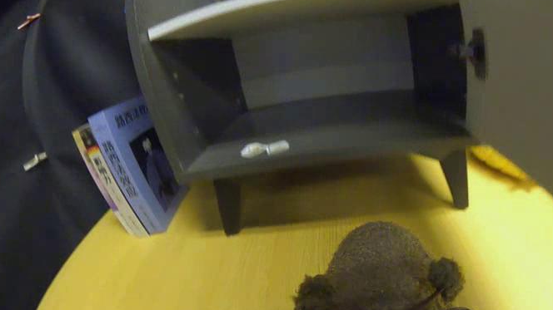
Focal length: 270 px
Please determine how far apart the small white fitting @ (264, 149) and point (550, 120) are. (Unit: meters) 0.294m
Check which of the small white fitting @ (264, 149) and point (550, 120) is farther from the camera. the small white fitting @ (264, 149)
i need the depth for point (349, 192)
(Unit: meters) 0.410m
I'd like the distance from the camera to point (505, 139). (Unit: meters) 0.187m
what depth is the grey shoe cabinet @ (301, 135) at
(Unit: meters) 0.349m
